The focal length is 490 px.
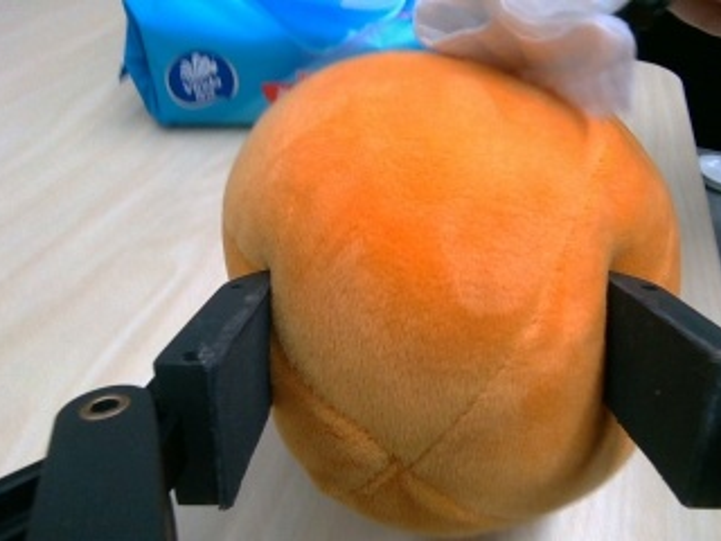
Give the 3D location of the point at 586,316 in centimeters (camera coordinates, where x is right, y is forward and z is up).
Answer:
(3.8, 7.9, -0.8)

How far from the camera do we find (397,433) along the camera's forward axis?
0.078m

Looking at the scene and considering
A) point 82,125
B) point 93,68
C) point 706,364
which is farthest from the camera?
point 93,68

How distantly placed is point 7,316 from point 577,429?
0.203 metres

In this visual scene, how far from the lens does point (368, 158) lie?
8.2cm

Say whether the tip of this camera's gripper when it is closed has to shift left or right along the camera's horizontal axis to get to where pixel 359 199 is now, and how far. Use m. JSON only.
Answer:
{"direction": "left", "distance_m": 0.017}

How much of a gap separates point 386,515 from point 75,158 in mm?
255

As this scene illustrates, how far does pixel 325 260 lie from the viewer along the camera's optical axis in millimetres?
81

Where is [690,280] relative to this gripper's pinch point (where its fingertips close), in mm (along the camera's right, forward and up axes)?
(136, 103, 3)

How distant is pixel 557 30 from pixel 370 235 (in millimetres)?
64

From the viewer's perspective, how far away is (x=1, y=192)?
243 millimetres

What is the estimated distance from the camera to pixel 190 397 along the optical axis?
0.226ft

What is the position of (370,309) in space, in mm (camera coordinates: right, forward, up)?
(2, 76, -6)

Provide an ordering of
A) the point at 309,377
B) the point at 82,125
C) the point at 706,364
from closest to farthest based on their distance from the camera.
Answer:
the point at 706,364, the point at 309,377, the point at 82,125

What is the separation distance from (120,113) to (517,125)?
0.270 m

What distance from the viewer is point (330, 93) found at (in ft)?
0.303

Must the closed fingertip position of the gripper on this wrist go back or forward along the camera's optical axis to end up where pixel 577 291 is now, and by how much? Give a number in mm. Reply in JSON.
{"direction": "back", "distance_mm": 34}

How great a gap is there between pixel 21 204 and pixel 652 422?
267 millimetres

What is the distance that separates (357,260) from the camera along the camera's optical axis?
7.8cm

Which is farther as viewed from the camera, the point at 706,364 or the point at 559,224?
the point at 559,224

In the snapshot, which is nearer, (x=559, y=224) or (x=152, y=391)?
(x=152, y=391)

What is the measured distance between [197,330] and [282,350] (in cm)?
1.8

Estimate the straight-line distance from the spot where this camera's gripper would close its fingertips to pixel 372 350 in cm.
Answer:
3.9

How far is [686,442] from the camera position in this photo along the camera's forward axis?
0.067m

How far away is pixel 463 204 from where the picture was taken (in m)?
0.076

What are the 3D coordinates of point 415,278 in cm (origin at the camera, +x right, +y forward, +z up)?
(0.8, 7.4, -0.1)

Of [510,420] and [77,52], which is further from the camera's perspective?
[77,52]
